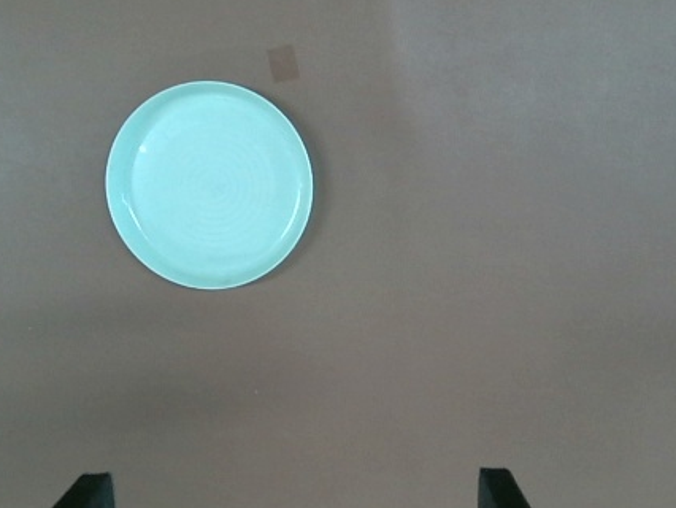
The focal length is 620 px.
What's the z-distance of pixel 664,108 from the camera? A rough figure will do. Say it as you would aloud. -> Five hundred forty-eight millimetres
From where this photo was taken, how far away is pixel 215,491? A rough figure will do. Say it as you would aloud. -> Six hundred one millimetres
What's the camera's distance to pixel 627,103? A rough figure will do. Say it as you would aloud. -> Five hundred forty-eight millimetres
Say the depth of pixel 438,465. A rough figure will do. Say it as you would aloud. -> Five hundred ninety-six millimetres
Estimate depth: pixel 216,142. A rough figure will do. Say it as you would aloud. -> Five hundred fifty-five millimetres
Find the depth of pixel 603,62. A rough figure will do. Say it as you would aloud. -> Five hundred forty-four millimetres
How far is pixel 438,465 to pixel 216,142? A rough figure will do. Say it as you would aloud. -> Three hundred seventy-two millimetres
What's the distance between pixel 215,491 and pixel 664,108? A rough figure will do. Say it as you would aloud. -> Five hundred fifty-two millimetres
